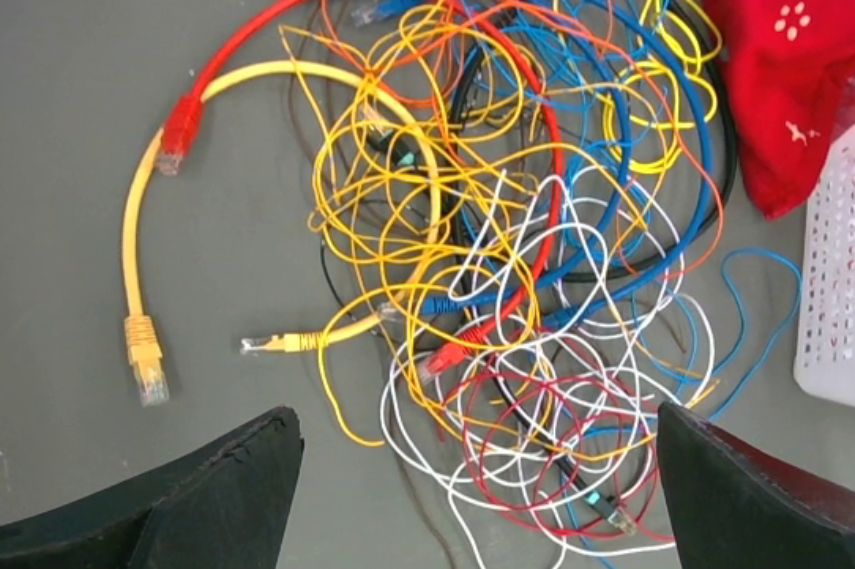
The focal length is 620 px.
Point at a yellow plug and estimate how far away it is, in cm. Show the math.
Pixel: (139, 331)
Endpoints: (138, 315), (153, 404)
Span in pixels = sqrt((153 - 138)^2 + (404 - 315)^2) = 90 px
Real span: about 4.3 cm
Distance = focal length * real span / span in pixels = 620 * 4.3 / 90 = 29.6 cm
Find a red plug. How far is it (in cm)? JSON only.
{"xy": [182, 126], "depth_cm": 30.2}
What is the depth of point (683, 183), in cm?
44.8
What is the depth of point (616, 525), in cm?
38.2
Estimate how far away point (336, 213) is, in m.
0.340
